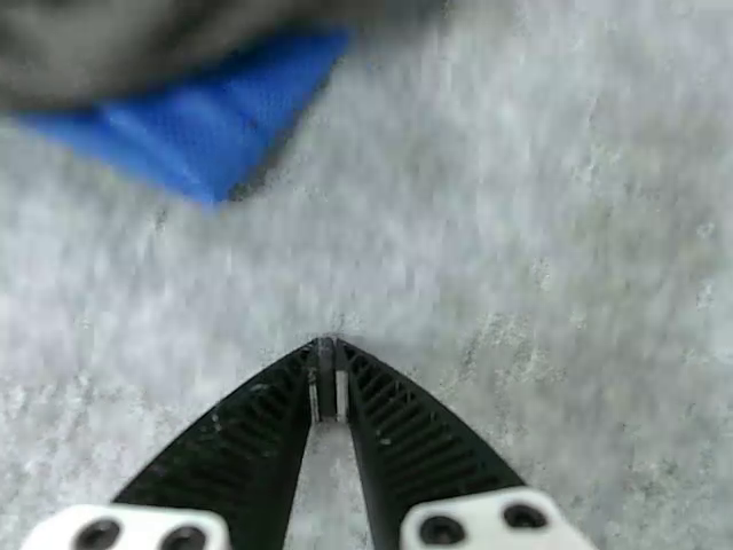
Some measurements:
Q: So how far away from us is the spot at pixel 107,460 in this picture (cm)?
A: 13.8 cm
Q: Checking: how far is the spot at pixel 247,149 from my camera right now (cm)?
A: 12.2 cm
Q: Distance of the spot at pixel 120,446 from camera < 6 cm? Reply YES or NO.
A: NO
Q: Find the distance between the spot at pixel 447,462 and the camera. Give it in cm.
A: 8.6 cm
